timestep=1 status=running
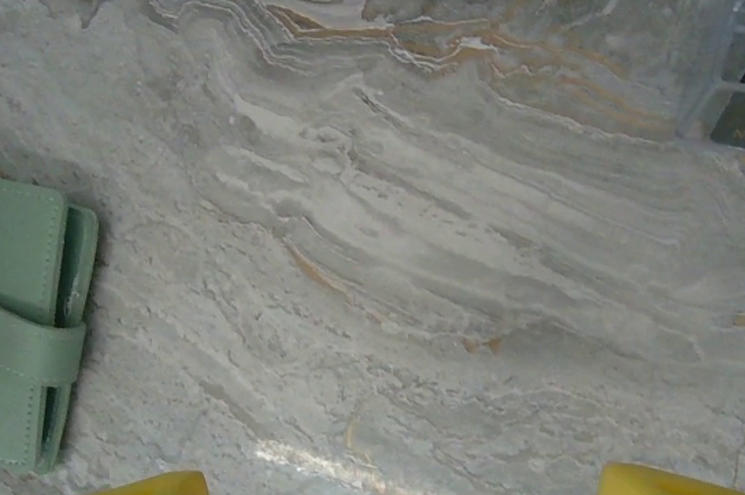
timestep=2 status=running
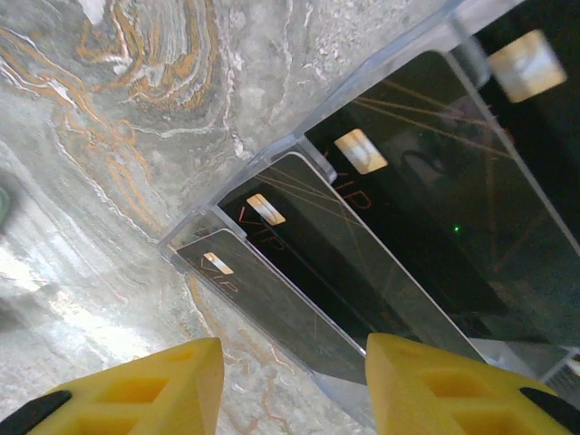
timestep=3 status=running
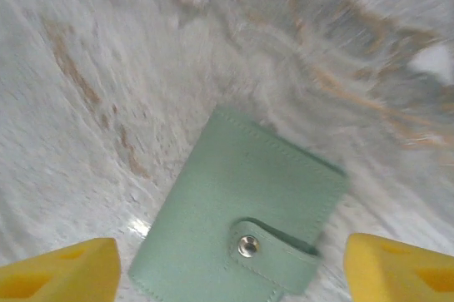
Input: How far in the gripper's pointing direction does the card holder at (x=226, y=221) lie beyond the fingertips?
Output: Roughly 2.1 inches ahead of the tips.
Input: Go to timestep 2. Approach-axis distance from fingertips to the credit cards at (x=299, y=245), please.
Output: About 0.7 inches, forward only.
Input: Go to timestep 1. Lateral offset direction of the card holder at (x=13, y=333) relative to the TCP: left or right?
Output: The card holder at (x=13, y=333)? left.
